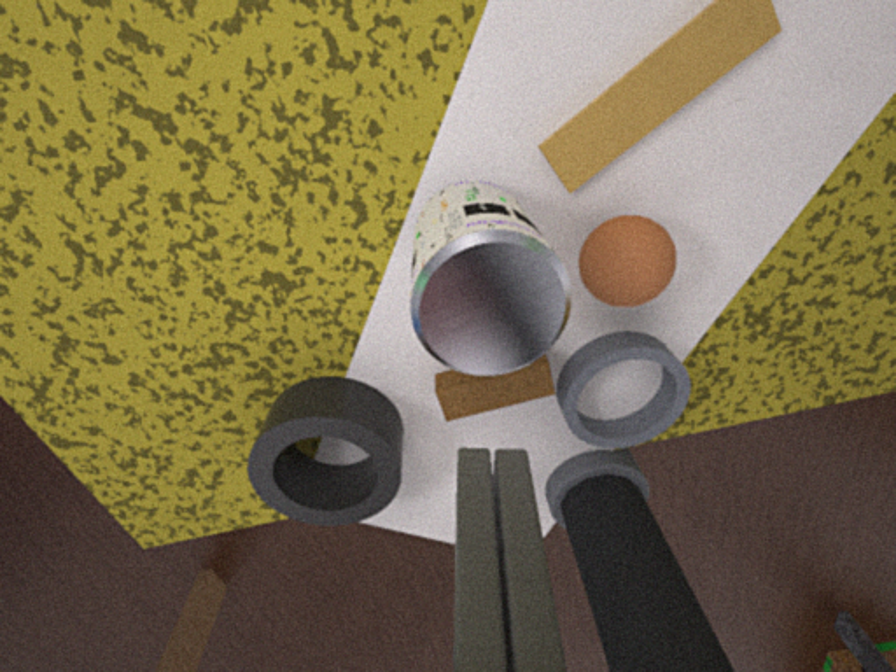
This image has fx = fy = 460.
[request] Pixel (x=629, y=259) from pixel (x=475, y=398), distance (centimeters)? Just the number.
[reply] 14.4
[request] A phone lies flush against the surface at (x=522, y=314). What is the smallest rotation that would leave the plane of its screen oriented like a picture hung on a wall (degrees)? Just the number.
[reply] 90
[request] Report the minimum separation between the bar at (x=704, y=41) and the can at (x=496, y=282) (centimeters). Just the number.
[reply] 2.8
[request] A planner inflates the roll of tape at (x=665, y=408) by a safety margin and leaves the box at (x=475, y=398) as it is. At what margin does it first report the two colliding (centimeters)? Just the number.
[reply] 0.9
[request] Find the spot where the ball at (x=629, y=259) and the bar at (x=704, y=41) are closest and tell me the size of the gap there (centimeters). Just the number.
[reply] 2.6
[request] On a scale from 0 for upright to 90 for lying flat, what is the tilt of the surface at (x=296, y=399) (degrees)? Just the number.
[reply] 0
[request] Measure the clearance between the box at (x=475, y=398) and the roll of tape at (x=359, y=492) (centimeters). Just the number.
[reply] 3.8
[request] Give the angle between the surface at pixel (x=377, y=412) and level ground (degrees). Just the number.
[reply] 90
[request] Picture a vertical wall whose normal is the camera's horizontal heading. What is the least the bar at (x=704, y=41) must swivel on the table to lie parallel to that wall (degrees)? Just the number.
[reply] 39
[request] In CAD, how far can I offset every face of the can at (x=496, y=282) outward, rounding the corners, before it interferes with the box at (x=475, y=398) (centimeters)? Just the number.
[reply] 6.0
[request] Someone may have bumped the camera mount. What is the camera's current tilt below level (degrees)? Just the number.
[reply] 60
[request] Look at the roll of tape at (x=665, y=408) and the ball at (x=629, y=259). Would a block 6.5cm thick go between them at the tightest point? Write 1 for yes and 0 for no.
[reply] 0
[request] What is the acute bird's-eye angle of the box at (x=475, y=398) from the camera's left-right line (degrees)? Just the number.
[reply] 16
